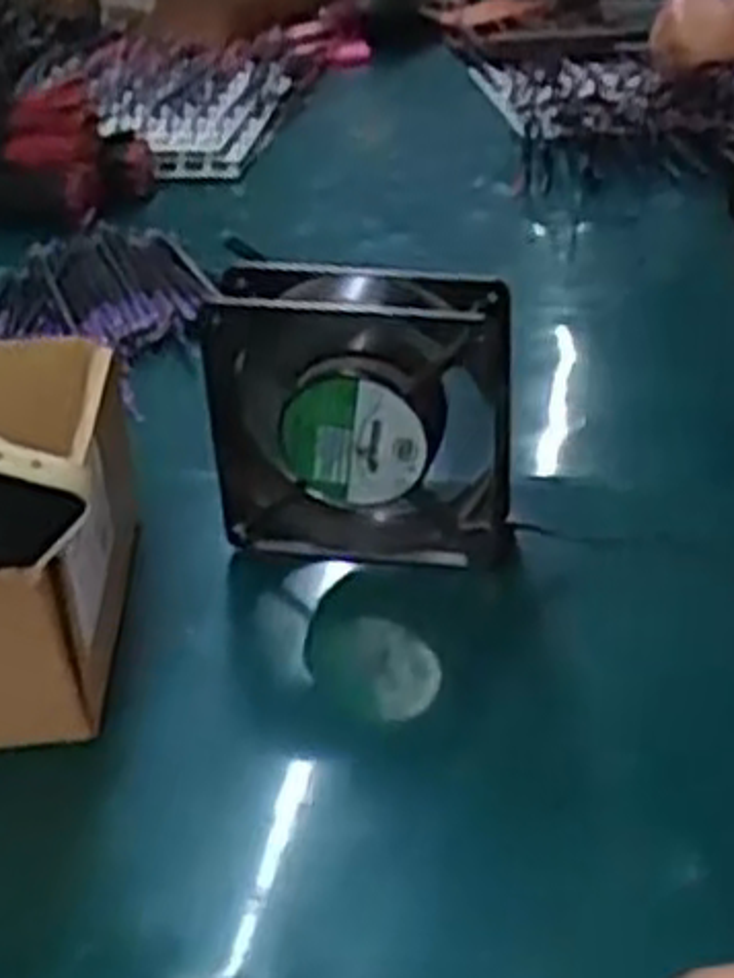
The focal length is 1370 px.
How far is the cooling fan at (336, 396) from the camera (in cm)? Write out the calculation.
Endpoints: (207, 412), (510, 412)
Real size ≈ 12.8 cm
Size in pixels = 510 − 207 = 303 px
Distance = focal length × real size / size in pixels = 1370 × 12.8 / 303 = 57.9 cm
